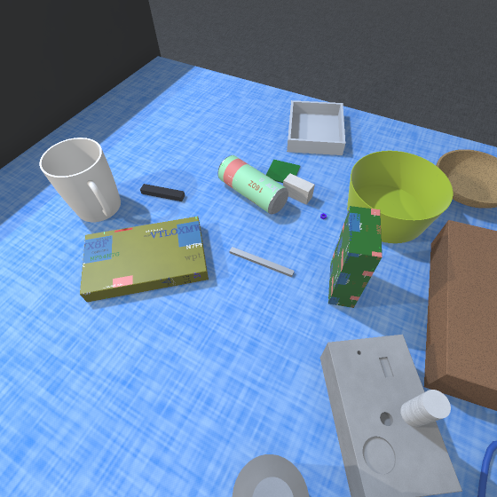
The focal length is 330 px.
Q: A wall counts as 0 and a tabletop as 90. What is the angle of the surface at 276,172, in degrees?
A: Roughly 90 deg
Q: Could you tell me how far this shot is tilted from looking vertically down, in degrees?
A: Roughly 35 deg
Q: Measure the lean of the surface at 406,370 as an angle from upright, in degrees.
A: Roughly 90 deg
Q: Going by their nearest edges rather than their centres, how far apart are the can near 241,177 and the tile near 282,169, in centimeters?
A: Roughly 2.6 centimetres
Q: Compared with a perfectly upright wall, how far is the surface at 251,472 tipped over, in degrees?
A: Roughly 31 deg
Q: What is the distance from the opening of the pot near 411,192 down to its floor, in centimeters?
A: Roughly 7.1 centimetres
